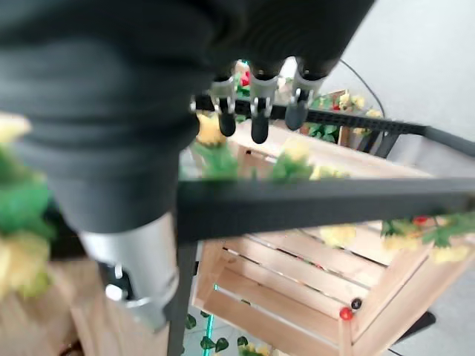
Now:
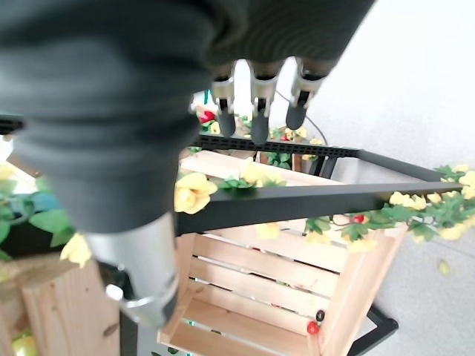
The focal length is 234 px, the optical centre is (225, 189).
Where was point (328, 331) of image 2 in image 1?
[364, 320]
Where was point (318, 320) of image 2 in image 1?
[353, 307]
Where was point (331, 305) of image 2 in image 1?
[371, 296]
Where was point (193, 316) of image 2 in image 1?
[224, 284]
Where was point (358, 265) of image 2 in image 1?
[416, 262]
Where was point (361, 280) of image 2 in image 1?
[417, 280]
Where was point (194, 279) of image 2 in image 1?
[227, 249]
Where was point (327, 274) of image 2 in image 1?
[372, 265]
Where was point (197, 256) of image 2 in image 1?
hidden
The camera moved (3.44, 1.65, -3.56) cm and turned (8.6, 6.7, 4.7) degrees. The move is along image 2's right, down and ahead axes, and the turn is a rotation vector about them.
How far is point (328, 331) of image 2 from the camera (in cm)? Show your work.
In image 1: (364, 320)
Lens distortion: small
Corrected for the turn = (364, 320) rotated by (-8.6, -6.7, -4.7) degrees = (352, 348)
Parallax in x = 352 - 328 = 24 px
Pixels from centre = 352 - 225 = 127 px
Depth = (focal length * move right - pixels from centre * move ahead) / parallax = (234 * 3.44 - 127 * (-3.56)) / 24 = (804.96 - (-452.12)) / 24 = 1257.08 / 24 = 52.4 cm
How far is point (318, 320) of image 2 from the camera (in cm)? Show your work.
In image 1: (353, 307)
Lens distortion: small
Corrected for the turn = (353, 307) rotated by (-8.6, -6.7, -4.7) degrees = (339, 335)
Parallax in x = 339 - 318 = 21 px
Pixels from centre = 339 - 225 = 114 px
Depth = (focal length * move right - pixels from centre * move ahead) / parallax = (234 * 3.44 - 114 * (-3.56)) / 21 = (804.96 - (-405.84)) / 21 = 1210.8 / 21 = 57.7 cm
